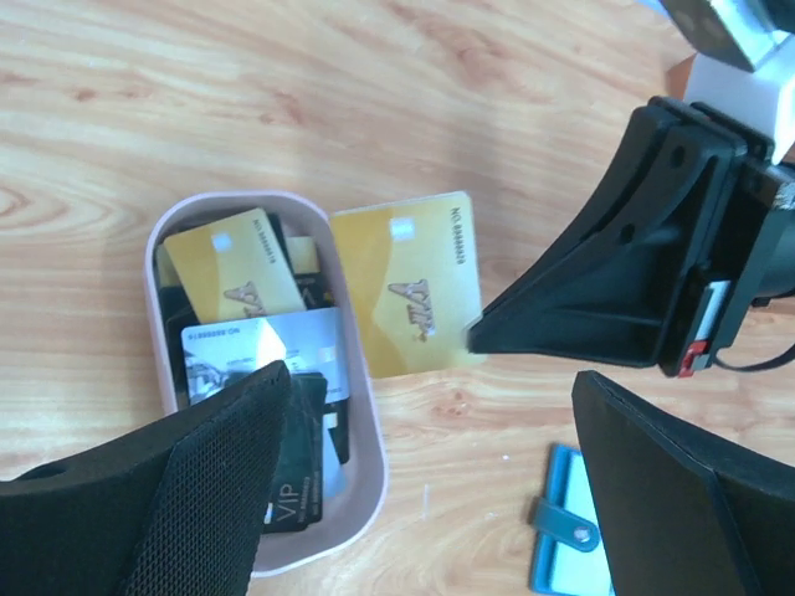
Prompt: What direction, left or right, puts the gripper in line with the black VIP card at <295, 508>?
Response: Confirmed: left.

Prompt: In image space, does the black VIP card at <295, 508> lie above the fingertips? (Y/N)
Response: N.

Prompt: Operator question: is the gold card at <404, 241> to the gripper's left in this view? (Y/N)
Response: Y

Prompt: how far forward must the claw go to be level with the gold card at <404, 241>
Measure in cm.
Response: 7.1 cm from the fingertips.

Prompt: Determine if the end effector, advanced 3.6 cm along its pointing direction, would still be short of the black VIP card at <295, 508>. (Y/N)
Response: N

